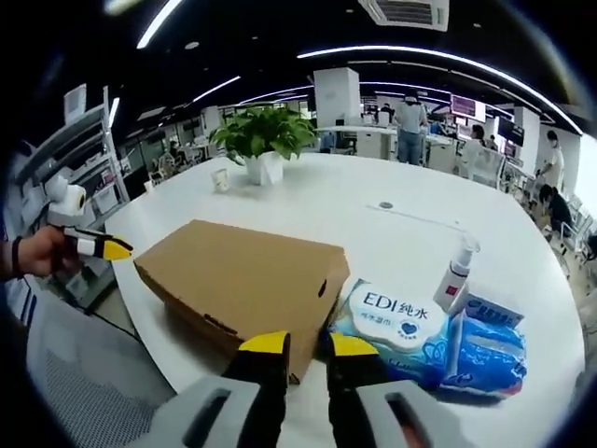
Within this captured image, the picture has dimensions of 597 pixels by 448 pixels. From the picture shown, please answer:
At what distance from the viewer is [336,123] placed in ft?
15.16

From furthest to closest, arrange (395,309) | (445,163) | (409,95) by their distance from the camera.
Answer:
(445,163) → (409,95) → (395,309)

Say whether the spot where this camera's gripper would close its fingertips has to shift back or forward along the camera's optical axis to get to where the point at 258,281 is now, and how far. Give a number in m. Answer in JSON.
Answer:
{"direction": "forward", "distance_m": 0.049}

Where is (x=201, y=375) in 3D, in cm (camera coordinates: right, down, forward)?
(-13.7, 17.5, 18.4)

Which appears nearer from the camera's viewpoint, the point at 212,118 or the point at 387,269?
the point at 387,269

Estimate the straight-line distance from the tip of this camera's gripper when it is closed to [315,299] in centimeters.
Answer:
3.5

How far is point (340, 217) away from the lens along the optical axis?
472 millimetres

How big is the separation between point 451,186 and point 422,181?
0.14 meters

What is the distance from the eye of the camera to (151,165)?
13.880ft

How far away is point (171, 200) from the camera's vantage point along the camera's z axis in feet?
2.52

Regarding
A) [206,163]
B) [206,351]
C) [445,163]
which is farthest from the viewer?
[445,163]

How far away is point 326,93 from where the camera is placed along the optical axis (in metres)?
4.25

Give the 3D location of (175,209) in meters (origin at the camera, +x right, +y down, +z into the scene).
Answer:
(-0.524, -0.126, 0.652)

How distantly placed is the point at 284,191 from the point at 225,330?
0.56 meters

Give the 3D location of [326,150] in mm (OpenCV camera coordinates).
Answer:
(413, -1900, 3823)

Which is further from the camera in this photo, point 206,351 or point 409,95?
point 409,95

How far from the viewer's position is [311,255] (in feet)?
0.68

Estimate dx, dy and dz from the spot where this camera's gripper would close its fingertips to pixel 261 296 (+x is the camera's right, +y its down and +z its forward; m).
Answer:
(-0.050, -0.008, 0.034)

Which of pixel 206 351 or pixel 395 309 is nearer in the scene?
pixel 395 309

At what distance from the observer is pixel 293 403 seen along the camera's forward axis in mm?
162

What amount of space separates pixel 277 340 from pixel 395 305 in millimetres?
145

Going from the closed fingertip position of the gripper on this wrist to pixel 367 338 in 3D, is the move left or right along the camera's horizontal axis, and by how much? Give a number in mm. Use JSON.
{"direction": "right", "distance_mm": 46}

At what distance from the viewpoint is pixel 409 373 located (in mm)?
147

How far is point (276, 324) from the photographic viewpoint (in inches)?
5.41

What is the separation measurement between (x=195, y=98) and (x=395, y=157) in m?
5.95

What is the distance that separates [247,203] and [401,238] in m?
0.46

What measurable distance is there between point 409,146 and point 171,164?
511.8 cm
